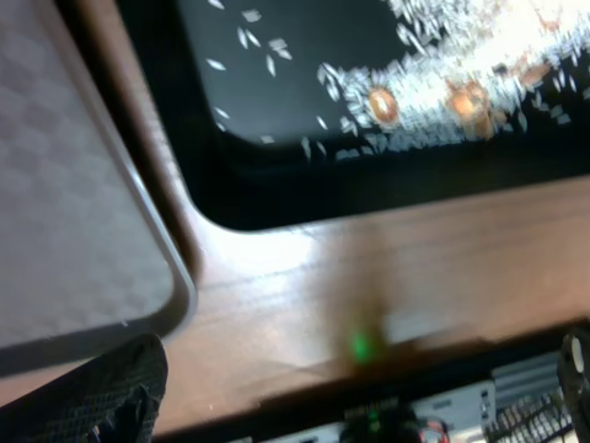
> aligned with the black tray located at (266, 183) within 3cm? Reply YES or NO.
NO
> How far should the end effector advance along its axis to be level with the black tray located at (266, 183) (centimeters)? A rough figure will do.
~12cm
